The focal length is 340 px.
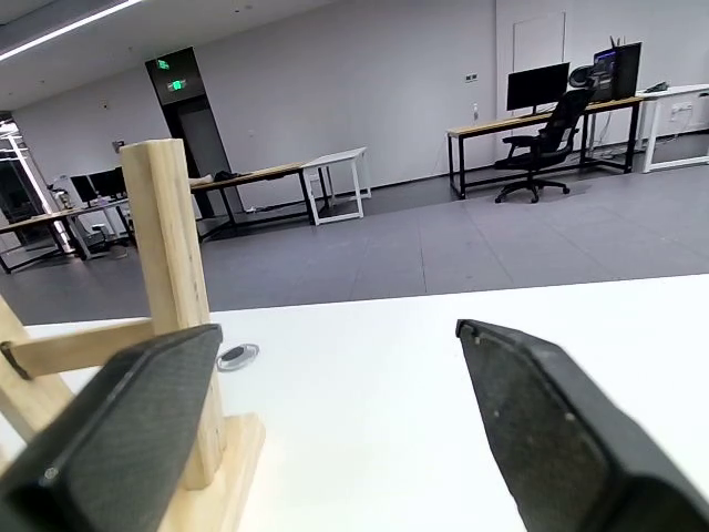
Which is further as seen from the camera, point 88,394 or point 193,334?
point 193,334

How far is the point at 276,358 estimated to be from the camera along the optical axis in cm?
40.0

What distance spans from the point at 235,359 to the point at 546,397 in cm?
40.4

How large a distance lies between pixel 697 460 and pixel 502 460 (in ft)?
0.776

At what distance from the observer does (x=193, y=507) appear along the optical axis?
0.225 metres

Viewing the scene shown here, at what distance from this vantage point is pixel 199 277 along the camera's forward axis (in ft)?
0.656

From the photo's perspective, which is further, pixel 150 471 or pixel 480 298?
pixel 480 298

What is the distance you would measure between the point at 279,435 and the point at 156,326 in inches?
6.19

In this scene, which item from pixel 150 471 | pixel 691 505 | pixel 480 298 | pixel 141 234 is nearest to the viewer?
pixel 691 505

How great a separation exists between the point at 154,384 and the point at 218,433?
0.716 feet

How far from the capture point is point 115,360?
67mm

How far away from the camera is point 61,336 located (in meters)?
0.204

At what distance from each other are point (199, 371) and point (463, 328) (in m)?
0.073

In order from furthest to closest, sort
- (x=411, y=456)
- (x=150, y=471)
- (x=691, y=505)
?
(x=411, y=456)
(x=150, y=471)
(x=691, y=505)

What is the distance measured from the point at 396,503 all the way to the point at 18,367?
256 millimetres

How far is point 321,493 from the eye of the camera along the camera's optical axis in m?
0.245

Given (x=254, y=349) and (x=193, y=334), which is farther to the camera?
(x=254, y=349)

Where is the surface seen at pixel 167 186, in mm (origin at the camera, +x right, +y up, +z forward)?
(-93, 55, 172)

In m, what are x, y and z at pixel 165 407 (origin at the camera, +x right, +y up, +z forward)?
(-0.039, -0.024, 0.071)

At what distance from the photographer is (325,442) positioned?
11.13 inches

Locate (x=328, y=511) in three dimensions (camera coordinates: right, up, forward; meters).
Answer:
(-0.014, -0.150, 0.233)

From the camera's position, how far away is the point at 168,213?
0.175 m

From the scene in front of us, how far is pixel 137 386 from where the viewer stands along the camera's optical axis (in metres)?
0.064
